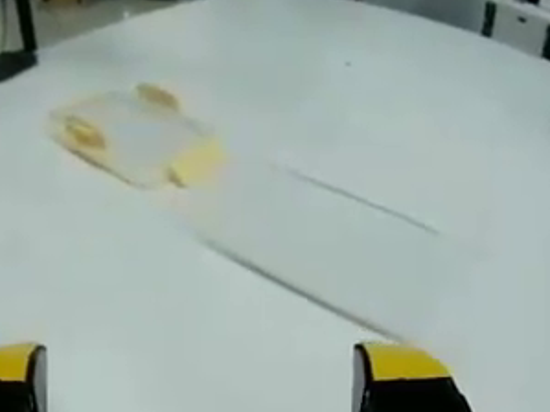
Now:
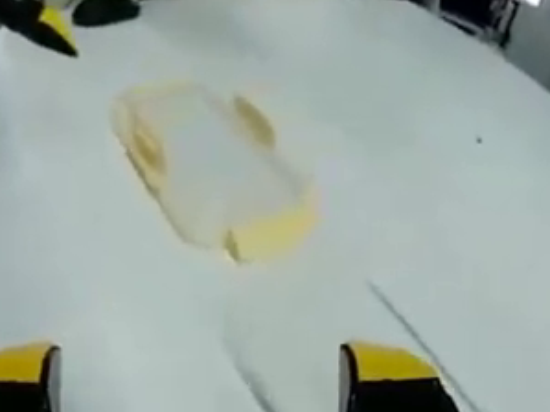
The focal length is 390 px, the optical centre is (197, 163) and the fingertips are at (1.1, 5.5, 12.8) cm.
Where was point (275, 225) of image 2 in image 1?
[202, 156]
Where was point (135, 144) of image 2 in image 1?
[73, 138]
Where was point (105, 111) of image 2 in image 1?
[40, 127]
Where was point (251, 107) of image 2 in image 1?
[152, 88]
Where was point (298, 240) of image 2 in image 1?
[221, 161]
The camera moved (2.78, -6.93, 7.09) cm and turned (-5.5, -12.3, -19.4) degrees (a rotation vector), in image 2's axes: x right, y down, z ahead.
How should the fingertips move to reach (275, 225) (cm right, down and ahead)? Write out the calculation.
In image 1: (202, 156)
Lens distortion: small
With the camera's turn undone = (202, 156) rotated by (5.5, 12.3, 19.4) degrees = (295, 135)
Parallax in y = 135 - 225 = -90 px
Pixels from centre = 135 - 163 = -28 px
Depth = (focal length * move down - pixels from centre * move ahead) / parallax = (390 * (-6.93) - (-28) * 7.09) / (-90) = (-2702.7 - (-198.52)) / (-90) = -2504.18 / (-90) = 27.8 cm
Right of the camera: about 5.7 cm
Down from the camera: about 4.5 cm
From the fingertips = (right, down, depth) - fingertips = (5.7, 4.5, 27.8) - (1.1, 5.5, 12.8) = (4.6, -1.0, 15.0) cm
Between the fingers? no
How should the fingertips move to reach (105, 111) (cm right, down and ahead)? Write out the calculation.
In image 1: (40, 127)
Lens distortion: too large to triangulate
Depth: about 35.4 cm
Right of the camera: about -8.6 cm
Down from the camera: about -4.9 cm
From the fingertips = (right, down, depth) - fingertips = (-8.6, -4.9, 35.4) - (1.1, 5.5, 12.8) = (-9.7, -10.4, 22.6) cm
Between the fingers? no
